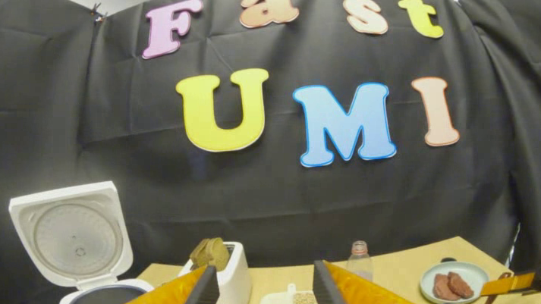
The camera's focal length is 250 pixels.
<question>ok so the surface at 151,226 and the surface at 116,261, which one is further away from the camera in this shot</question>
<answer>surface at 151,226</answer>
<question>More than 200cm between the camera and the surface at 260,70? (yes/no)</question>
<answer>No.</answer>
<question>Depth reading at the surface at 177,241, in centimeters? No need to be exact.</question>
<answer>90</answer>
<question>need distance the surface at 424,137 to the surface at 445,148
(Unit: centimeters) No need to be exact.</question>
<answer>12</answer>
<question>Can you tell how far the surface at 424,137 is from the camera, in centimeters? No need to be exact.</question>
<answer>84</answer>
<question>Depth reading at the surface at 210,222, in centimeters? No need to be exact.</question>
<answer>91</answer>
